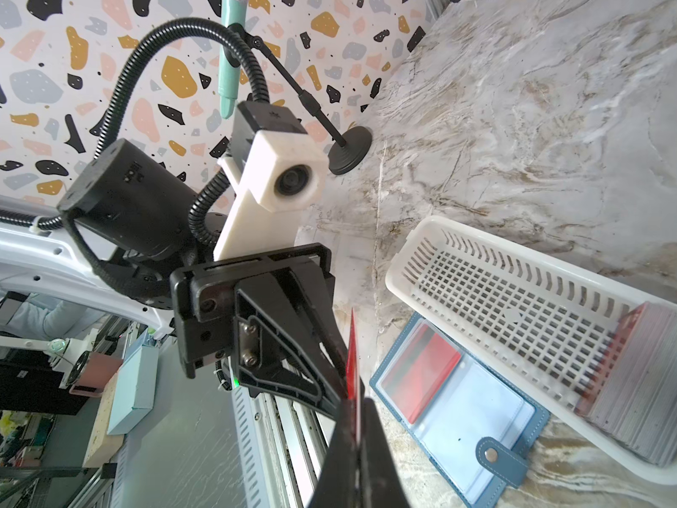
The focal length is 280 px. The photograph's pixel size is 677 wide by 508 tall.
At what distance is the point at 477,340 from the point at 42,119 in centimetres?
76.4

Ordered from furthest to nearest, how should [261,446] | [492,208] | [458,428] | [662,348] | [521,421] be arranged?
[261,446], [492,208], [458,428], [521,421], [662,348]

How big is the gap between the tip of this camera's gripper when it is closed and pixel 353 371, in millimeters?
31

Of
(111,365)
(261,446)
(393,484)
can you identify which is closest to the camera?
(393,484)

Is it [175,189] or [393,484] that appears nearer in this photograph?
[393,484]

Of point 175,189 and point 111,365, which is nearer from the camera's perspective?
point 175,189

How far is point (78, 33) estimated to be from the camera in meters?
0.495

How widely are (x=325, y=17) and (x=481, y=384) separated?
709 millimetres

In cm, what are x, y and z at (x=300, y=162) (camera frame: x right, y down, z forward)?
(-1.7, -4.0, 13.5)

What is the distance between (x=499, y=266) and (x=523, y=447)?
6.39 inches

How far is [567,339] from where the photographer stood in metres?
0.241

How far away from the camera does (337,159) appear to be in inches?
24.28

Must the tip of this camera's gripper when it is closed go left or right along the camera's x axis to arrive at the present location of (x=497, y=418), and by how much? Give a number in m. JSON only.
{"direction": "right", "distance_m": 0.138}

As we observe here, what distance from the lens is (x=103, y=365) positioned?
82.6 centimetres

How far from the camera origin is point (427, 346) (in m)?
0.313

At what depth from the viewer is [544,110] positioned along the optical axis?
0.359 m

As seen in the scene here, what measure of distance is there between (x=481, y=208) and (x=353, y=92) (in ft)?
1.653

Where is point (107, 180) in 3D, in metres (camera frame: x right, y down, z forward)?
(-0.132, -0.040, 0.174)

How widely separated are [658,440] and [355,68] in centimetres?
76.1

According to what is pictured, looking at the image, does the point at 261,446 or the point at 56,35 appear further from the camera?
the point at 56,35

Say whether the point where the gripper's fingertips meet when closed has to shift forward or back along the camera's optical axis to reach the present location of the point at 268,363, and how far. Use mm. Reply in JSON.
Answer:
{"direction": "forward", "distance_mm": 75}

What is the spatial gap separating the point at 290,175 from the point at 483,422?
264mm

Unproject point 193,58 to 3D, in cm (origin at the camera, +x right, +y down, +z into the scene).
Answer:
(-27.4, -34.9, 56.0)

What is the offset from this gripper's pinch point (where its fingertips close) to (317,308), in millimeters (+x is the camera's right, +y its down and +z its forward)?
(-17, -22, 64)

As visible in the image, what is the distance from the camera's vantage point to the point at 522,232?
311mm

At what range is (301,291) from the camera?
0.166m

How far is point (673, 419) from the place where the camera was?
0.152m
